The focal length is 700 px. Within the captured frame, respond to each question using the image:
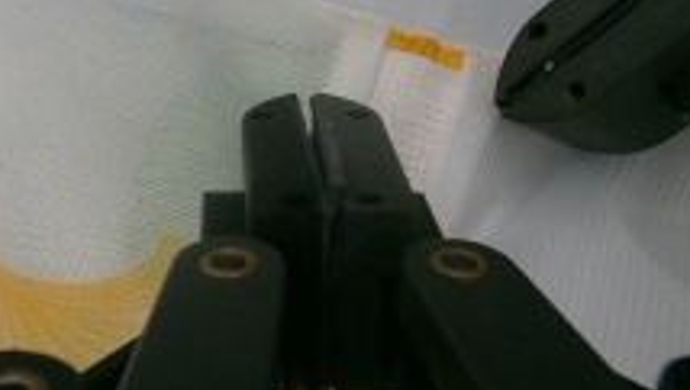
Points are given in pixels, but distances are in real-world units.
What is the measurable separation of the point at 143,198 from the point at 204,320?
54mm

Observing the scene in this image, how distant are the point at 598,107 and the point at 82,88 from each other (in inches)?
3.22

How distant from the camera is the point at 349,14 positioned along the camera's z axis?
4.89 inches

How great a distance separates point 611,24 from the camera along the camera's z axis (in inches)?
3.87

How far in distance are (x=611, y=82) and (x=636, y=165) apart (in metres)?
0.025

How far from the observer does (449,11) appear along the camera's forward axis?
0.126 metres

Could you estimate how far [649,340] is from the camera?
0.108 m

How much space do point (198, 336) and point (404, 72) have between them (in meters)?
0.072

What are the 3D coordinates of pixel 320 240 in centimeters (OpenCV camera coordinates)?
(-0.3, 0.5, 7.5)

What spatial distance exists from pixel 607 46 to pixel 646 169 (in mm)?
27

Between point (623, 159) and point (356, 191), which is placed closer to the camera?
point (356, 191)

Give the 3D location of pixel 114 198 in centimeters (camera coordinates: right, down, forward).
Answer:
(-3.8, 0.1, 11.0)

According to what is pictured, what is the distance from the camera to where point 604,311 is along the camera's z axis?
0.109 metres

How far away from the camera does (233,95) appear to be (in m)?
0.118

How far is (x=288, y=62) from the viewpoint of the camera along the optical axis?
4.73 inches

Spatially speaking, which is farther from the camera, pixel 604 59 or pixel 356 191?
pixel 604 59

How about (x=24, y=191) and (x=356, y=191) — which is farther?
(x=24, y=191)

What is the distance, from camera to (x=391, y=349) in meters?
0.075

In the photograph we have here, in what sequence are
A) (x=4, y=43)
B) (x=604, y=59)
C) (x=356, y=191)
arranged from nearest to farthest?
(x=356, y=191) → (x=604, y=59) → (x=4, y=43)

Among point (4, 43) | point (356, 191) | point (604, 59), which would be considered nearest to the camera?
point (356, 191)

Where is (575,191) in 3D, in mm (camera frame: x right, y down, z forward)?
(36, -1, 115)

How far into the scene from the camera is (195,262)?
6.8 cm

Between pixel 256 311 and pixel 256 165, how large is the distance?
0.023 m
